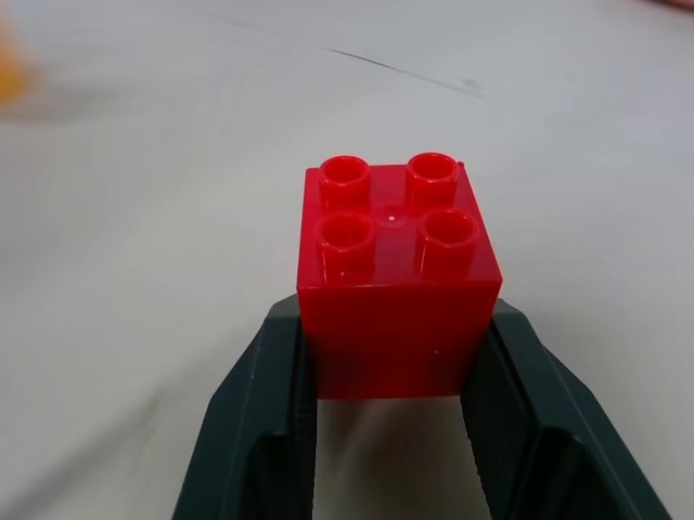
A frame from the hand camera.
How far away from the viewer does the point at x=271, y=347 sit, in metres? 0.069
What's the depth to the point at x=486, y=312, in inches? 2.7
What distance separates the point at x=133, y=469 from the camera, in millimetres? 87
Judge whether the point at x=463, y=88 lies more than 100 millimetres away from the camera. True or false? True
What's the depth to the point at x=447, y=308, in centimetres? 6.9
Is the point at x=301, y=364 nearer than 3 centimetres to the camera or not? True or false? False
